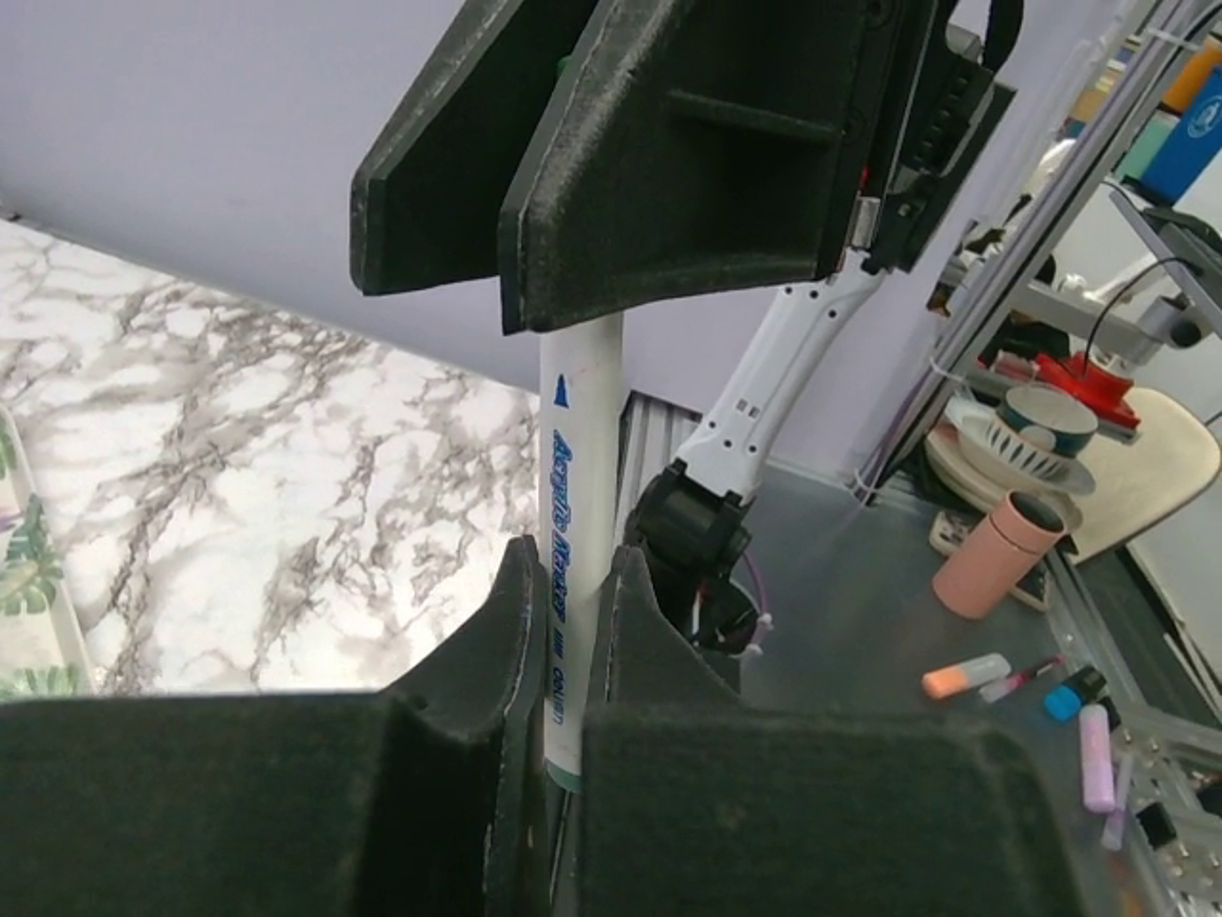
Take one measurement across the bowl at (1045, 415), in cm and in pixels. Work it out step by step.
Actual size ≈ 11.3 cm
Edge pixels: (1008, 390), (1087, 443)
Apparent size = √((1087 - 1008)² + (443 - 390)²) = 95 px
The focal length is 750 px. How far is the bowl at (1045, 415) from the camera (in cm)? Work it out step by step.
Depth = focal length × actual size / apparent size = 750 × 11.3 / 95 = 89.2 cm
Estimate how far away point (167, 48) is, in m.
0.718
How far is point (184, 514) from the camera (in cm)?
57.2
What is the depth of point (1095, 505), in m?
1.600
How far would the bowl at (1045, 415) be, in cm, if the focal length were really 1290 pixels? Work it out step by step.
Depth = focal length × actual size / apparent size = 1290 × 11.3 / 95 = 153.4 cm
